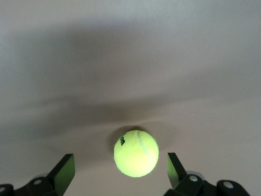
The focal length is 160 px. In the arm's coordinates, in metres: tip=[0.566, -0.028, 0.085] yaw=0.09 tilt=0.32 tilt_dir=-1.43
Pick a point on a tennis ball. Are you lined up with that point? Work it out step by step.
Tennis ball: at (136, 153)
Spot straight below the gripper: (122, 115)
Error right in the picture ~ 0.017 m
Error up in the picture ~ -0.030 m
Picture right, in the arm's axes = (cos(yaw), sin(yaw)) = (cos(0.09), sin(0.09)) = (0.996, 0.090)
Picture up, in the arm's axes = (-sin(yaw), cos(yaw)) = (-0.090, 0.996)
Move = error right * picture right + error up * picture up = 0.017 * (0.996, 0.090) + (-0.030) * (-0.090, 0.996) = (0.020, -0.028) m
Target = tip + move = (0.566, -0.028) + (0.020, -0.028) = (0.586, -0.056) m
Length of the move = sqrt(0.020**2 + (-0.028)**2) = 0.034 m
Lined up (within 0.02 m)? 0.034 >= 0.02, so no
